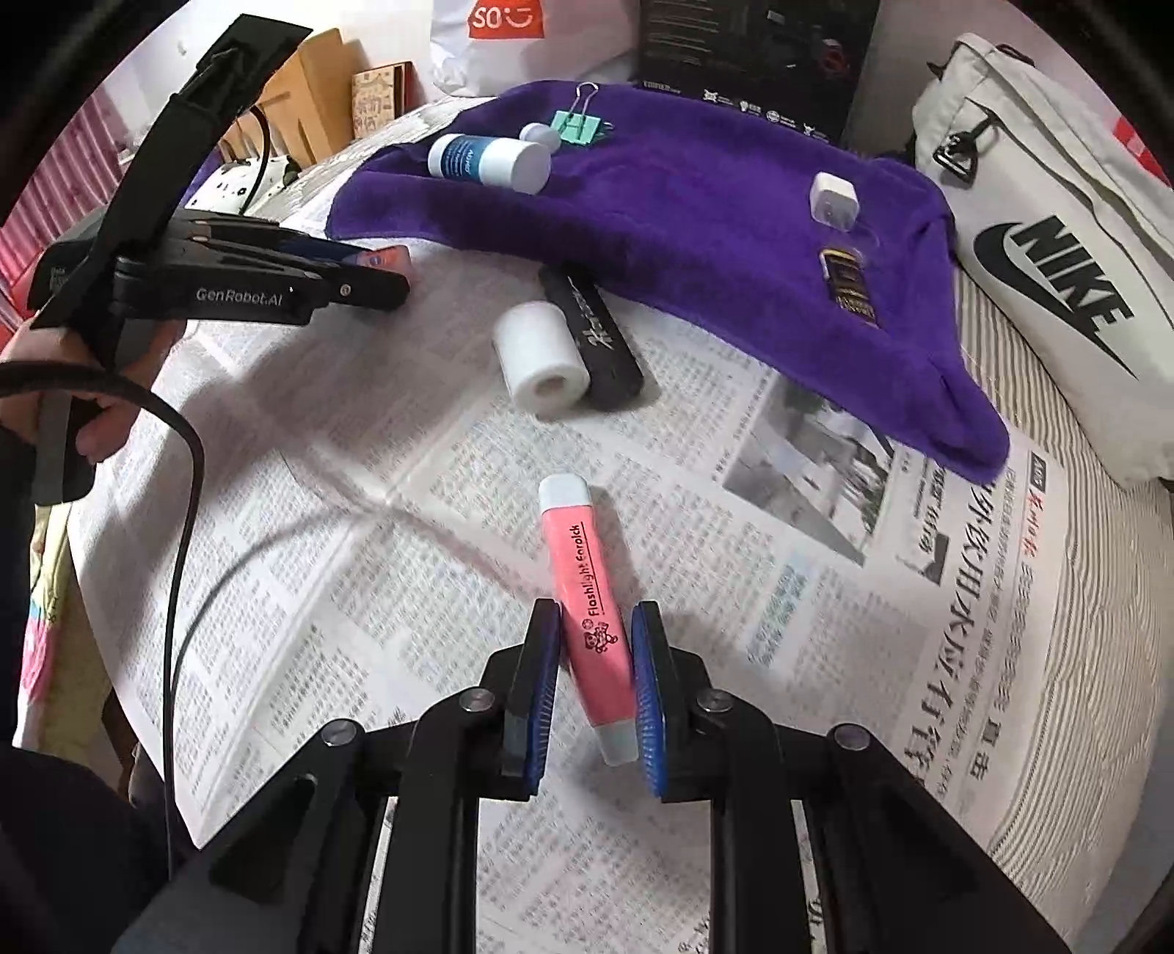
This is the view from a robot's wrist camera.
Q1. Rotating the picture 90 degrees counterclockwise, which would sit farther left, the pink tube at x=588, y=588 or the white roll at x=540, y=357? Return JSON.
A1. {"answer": "the white roll"}

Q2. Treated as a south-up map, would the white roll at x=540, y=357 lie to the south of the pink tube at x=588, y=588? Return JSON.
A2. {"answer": "yes"}

